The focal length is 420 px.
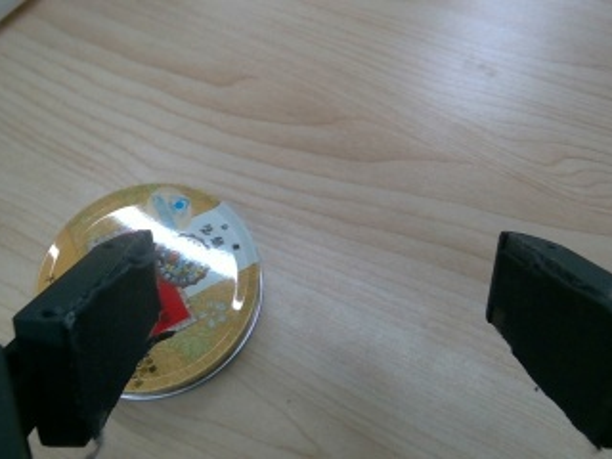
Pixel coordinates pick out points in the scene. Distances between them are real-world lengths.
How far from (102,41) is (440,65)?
6.70 inches

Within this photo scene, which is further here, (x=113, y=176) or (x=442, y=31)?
(x=442, y=31)

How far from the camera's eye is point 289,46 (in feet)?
0.688

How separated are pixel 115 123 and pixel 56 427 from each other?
14.7 cm

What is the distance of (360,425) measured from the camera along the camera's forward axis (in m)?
0.135

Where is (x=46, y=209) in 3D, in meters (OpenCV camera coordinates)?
(-0.102, -0.008, 0.159)

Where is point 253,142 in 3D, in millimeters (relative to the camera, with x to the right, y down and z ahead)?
(-23, -38, 181)

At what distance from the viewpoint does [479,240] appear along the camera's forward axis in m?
0.169

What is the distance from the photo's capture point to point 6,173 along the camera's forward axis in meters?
0.165

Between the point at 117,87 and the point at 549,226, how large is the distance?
0.200 meters

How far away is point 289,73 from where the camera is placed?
0.660ft

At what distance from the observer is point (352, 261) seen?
160mm

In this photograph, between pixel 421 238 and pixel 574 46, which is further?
pixel 574 46

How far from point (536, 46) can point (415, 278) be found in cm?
15.5

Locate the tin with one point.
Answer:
(173, 278)

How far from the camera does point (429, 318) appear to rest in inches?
6.01

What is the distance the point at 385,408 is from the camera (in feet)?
0.452

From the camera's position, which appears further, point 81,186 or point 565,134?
point 565,134
